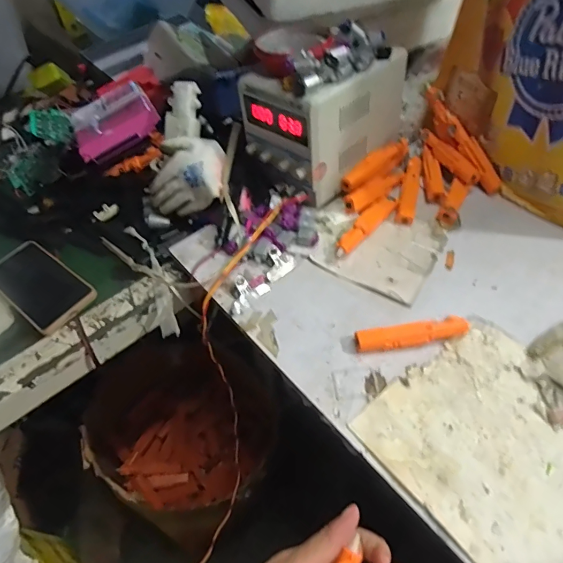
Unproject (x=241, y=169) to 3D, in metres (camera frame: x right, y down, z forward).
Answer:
(-0.054, -0.150, 0.570)

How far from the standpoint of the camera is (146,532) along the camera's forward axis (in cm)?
89.0

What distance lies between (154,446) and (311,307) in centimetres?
59.8

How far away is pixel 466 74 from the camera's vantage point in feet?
1.838

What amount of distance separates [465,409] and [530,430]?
60mm

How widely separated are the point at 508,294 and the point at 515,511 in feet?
0.774

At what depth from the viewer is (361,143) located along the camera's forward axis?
56.8 centimetres

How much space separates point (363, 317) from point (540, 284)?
0.711 ft

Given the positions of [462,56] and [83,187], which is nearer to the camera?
[462,56]

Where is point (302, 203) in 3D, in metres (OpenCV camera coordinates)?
(0.027, -0.104, 0.565)

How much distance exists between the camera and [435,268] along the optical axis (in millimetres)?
523

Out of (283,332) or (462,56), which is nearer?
(283,332)

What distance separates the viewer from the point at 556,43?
1.470ft

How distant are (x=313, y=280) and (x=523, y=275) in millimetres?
254

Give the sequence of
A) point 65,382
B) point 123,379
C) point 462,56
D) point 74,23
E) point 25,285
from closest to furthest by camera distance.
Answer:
1. point 65,382
2. point 462,56
3. point 25,285
4. point 123,379
5. point 74,23

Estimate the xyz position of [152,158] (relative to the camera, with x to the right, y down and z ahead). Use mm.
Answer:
(-192, -183, 629)

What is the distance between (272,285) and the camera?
1.673ft

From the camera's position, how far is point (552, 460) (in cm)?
39.0

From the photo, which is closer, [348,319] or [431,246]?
[348,319]

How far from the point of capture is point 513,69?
502mm

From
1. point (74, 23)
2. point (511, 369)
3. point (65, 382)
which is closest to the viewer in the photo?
point (511, 369)

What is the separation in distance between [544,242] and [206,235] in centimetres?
43.8

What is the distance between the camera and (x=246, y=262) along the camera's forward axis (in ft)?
1.729
